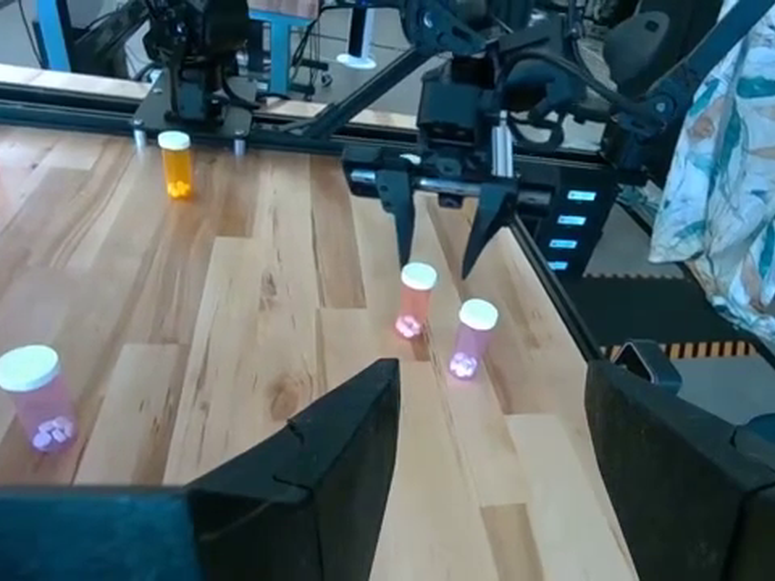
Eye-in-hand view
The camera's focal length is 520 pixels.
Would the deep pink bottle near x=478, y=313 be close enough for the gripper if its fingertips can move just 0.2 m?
No
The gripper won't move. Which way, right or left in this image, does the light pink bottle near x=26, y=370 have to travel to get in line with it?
Right
